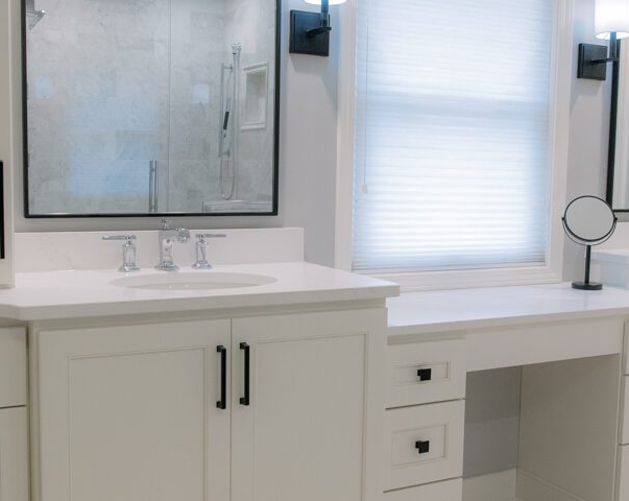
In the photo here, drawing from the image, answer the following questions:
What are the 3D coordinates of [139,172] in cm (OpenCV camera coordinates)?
(-46, -21, 227)

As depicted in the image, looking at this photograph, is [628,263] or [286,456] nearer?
[286,456]

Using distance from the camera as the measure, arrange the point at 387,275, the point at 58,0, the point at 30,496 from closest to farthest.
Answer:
1. the point at 30,496
2. the point at 58,0
3. the point at 387,275

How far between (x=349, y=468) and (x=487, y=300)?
0.80m

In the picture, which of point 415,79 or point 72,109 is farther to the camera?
point 415,79

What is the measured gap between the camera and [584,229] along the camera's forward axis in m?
2.83

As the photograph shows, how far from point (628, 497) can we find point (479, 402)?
1.84 feet

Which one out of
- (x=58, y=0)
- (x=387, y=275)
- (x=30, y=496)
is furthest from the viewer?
(x=387, y=275)

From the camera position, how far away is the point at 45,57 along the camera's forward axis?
7.01 feet

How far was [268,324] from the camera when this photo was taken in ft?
6.20

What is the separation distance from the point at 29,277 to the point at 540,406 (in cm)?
174

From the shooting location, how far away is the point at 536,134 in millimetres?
2906

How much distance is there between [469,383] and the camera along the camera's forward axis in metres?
2.85

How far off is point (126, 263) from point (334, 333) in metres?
0.61

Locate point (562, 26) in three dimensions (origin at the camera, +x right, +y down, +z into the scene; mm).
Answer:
(856, -771, 2882)

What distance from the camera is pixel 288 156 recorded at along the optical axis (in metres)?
2.46

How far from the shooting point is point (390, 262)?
2695 mm

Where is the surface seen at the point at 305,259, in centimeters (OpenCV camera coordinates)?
(-3, 3, 252)

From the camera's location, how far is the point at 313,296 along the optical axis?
6.30 ft

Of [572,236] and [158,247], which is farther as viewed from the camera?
[572,236]

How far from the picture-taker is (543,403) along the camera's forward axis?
9.41ft

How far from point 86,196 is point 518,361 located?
1.26m

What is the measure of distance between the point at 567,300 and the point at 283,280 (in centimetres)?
100
